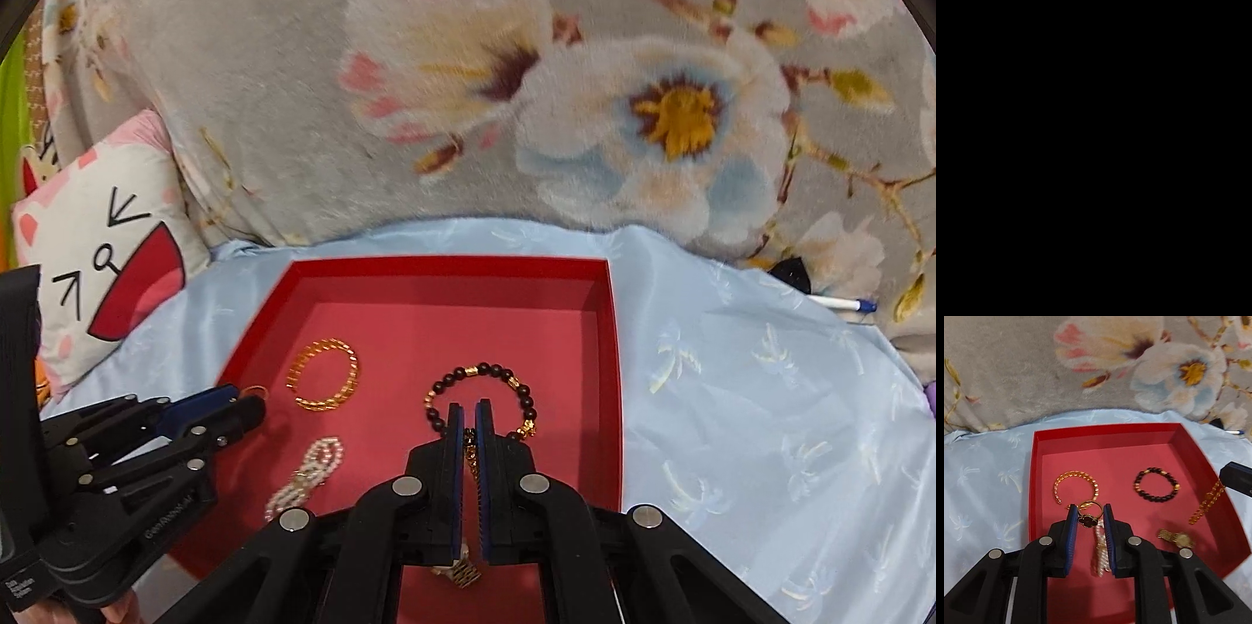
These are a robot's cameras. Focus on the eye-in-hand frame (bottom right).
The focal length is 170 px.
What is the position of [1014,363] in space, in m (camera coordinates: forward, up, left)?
(0.225, 0.185, 0.144)

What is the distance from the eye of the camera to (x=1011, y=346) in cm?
19.6

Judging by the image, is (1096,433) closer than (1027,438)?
Yes

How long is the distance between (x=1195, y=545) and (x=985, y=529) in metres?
0.281

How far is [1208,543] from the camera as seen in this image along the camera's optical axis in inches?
7.22

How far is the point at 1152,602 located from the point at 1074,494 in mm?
184

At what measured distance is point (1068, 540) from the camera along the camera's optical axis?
0.269ft

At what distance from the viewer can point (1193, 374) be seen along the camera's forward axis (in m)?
0.262

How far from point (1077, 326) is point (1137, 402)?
0.196m

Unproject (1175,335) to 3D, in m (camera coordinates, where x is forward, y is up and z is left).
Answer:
(0.197, 0.229, -0.138)

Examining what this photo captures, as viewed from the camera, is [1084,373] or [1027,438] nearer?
[1084,373]

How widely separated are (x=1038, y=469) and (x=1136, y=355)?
0.248 m

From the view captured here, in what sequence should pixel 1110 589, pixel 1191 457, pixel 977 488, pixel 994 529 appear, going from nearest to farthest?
pixel 1110 589
pixel 994 529
pixel 977 488
pixel 1191 457

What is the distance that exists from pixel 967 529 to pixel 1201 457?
0.356 m

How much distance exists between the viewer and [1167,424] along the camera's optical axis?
259mm

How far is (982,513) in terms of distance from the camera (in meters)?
0.189

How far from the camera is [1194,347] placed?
21.0 cm

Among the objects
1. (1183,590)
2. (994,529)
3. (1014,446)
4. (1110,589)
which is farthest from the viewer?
(1014,446)

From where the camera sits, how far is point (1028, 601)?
42 millimetres

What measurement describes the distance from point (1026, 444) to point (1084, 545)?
0.204 metres

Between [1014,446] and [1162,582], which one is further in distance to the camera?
[1014,446]

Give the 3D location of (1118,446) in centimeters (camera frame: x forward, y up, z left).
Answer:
(27.7, 3.9, -3.4)

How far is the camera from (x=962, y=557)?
0.470 feet
